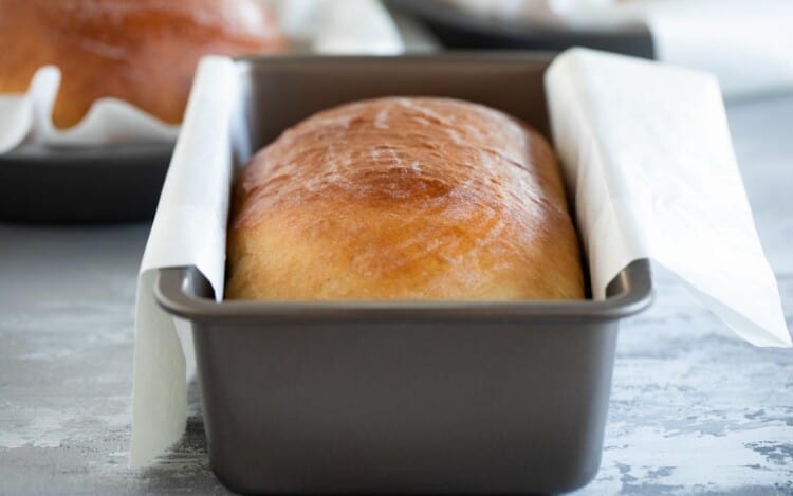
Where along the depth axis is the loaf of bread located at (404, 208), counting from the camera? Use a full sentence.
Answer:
From the lens, the loaf of bread located at (404, 208) is about 52.9 cm away.
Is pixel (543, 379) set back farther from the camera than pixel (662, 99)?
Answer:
Nope.
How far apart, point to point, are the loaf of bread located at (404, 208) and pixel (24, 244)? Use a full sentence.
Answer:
The vector from the loaf of bread located at (404, 208) to pixel (24, 244) has a length of 24.5 cm.
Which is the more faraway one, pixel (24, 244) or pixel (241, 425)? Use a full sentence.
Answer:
Between pixel (24, 244) and pixel (241, 425), the object deeper in the scene is pixel (24, 244).
